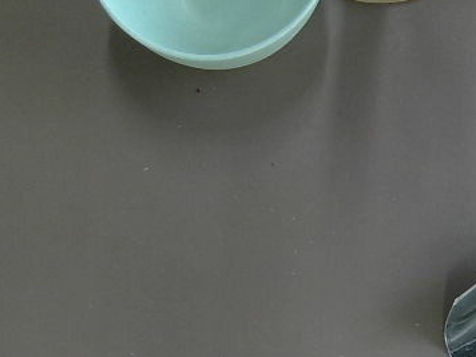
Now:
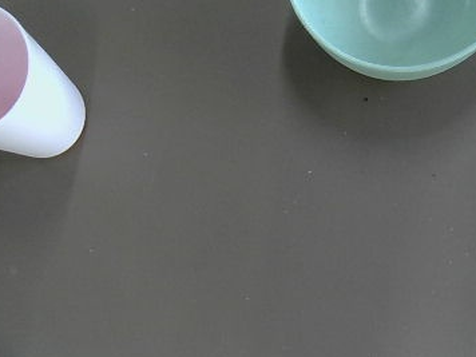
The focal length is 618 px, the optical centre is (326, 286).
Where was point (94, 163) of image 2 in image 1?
out of view
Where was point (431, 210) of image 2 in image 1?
[271, 199]
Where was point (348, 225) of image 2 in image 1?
[189, 221]
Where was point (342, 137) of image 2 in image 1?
[176, 130]
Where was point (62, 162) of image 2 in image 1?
out of view
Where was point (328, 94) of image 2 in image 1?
[158, 87]
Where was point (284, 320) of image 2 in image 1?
[130, 324]
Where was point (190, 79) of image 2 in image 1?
[12, 80]
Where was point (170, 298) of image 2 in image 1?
[8, 312]
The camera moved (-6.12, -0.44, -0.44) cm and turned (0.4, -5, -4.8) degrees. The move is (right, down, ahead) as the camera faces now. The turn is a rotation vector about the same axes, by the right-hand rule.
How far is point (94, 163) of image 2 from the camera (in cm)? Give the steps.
Match in image 1: out of view, so can't triangulate
Depth by eye ≈ 41.0 cm
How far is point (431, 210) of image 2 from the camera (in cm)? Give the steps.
Match in image 1: (271, 199)
Lens distortion: small
Without the rotation = (271, 199) rotated by (-0.4, 5, 4.8) degrees = (332, 202)
Parallax in x = 332 - 431 = -99 px
Pixels from centre = 332 - 326 = 6 px
Depth = (focal length × move right - pixels from centre × move ahead) / parallax = (618 × (-6.12) - 6 × (-0.44)) / (-99) = (-3782.16 - (-2.64)) / (-99) = -3779.52 / (-99) = 38.2 cm
